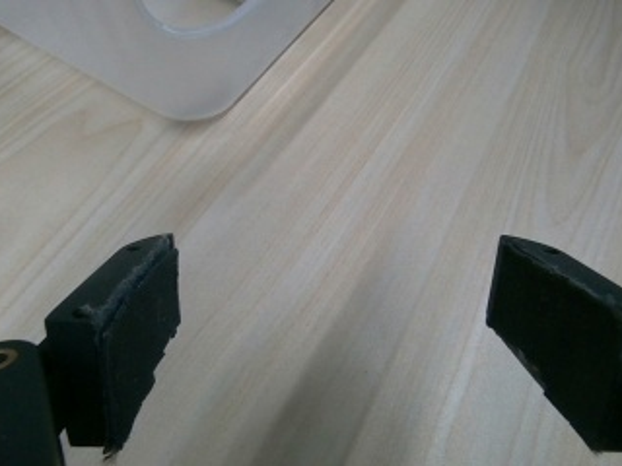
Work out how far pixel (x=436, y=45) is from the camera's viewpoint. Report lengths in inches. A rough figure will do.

around 9 in

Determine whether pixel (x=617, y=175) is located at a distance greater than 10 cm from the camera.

yes

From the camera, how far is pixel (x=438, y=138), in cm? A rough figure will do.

around 19 cm

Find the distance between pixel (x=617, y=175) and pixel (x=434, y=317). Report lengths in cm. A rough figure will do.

around 12 cm

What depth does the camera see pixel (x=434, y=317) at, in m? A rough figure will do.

around 0.15 m

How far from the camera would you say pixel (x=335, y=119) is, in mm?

around 185 mm

